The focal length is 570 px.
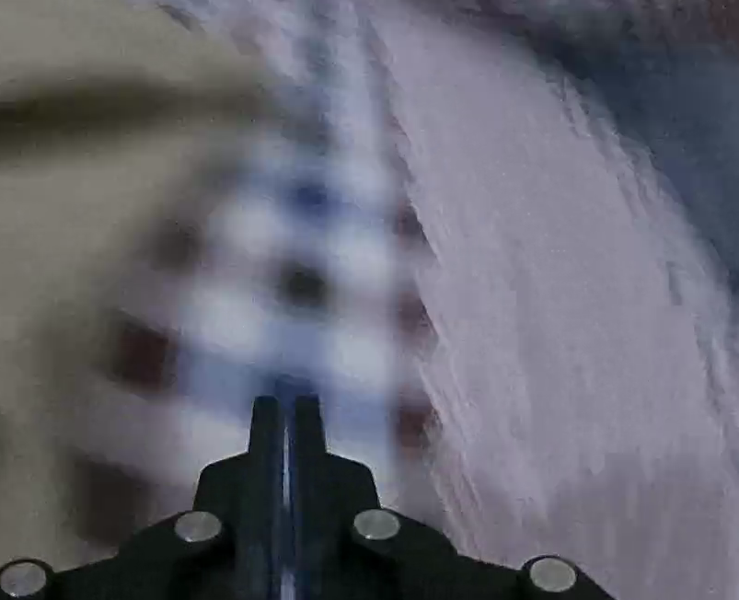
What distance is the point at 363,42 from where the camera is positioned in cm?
40.5

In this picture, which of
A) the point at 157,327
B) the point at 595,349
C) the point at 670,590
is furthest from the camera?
the point at 595,349

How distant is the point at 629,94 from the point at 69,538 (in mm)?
735

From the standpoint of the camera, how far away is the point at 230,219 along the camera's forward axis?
0.722 ft

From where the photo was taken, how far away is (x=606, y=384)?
0.884 ft

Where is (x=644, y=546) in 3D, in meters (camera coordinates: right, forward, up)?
(0.126, 0.215, -0.110)

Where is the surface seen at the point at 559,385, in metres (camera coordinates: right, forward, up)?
(0.088, 0.250, -0.039)

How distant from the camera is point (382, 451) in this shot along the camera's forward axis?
0.621 ft

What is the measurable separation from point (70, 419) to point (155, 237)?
0.081 m

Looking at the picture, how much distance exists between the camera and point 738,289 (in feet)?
1.422

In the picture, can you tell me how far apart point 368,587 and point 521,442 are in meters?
0.163

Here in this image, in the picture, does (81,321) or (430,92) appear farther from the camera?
(430,92)

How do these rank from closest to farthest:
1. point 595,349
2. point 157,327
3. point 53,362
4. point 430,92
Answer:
point 53,362, point 157,327, point 595,349, point 430,92

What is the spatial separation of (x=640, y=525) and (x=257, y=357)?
7.34 inches

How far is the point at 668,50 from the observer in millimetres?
623

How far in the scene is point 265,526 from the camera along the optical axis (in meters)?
0.077

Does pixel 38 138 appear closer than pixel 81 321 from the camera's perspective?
No

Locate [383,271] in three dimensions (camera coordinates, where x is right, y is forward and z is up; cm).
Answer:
(0.6, 24.1, 1.2)

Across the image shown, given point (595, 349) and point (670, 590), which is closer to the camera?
point (670, 590)

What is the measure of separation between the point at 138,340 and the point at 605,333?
24.1 centimetres

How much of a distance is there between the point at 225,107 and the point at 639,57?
618mm

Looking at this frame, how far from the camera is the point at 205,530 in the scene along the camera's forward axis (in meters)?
0.071

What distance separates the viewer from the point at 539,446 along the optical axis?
0.728 feet
